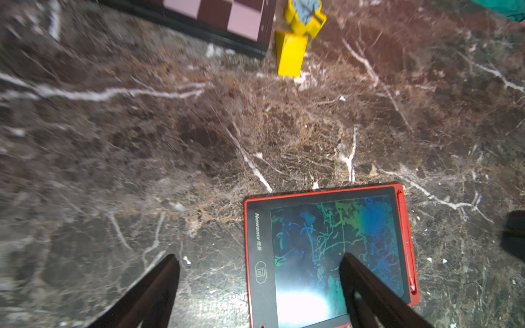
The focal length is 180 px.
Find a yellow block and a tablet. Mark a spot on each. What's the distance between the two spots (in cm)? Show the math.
Yellow block: at (290, 43), depth ≈ 21.4 cm
Tablet: at (301, 229), depth ≈ 20.9 cm
Gap across the image ≈ 20.1 cm
Depth gap = 21.4 - 20.9 = 0.5 cm
Total distance = sqrt(gap across the image^2 + depth gap^2) = sqrt(20.1^2 + 0.5^2) = 20.1 cm
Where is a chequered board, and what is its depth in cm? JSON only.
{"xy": [239, 16], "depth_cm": 19.9}
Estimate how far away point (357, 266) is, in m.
0.083
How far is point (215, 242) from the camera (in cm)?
19.0
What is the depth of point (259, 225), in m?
0.198
